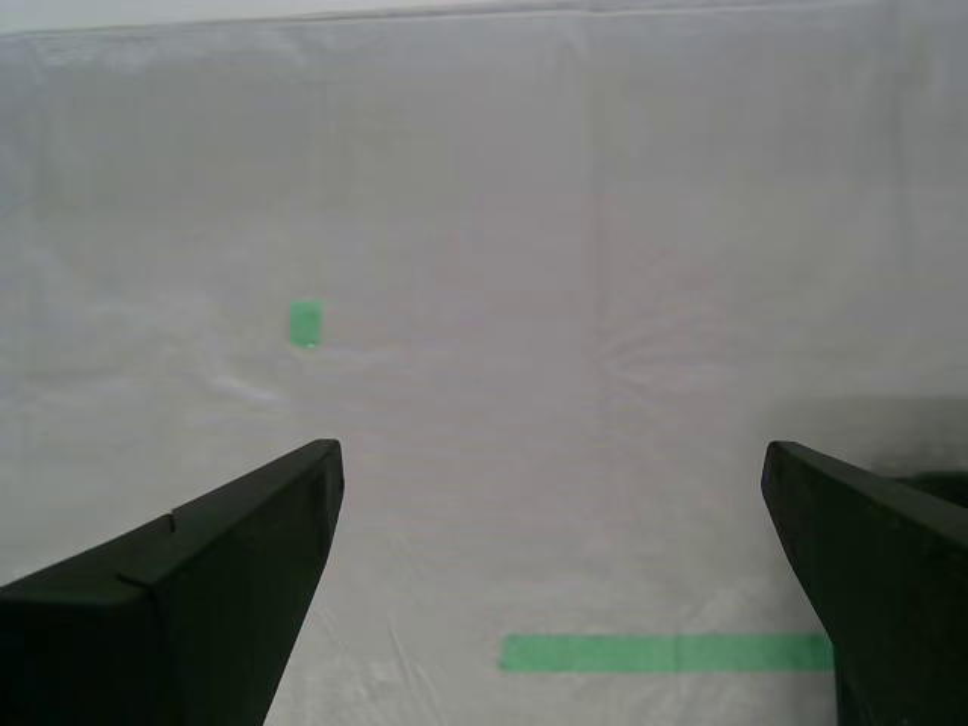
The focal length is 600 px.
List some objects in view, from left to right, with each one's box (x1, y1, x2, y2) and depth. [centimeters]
1. green tape strip: [290, 299, 322, 348], 34.9 cm
2. green tape strip: [501, 634, 833, 673], 31.7 cm

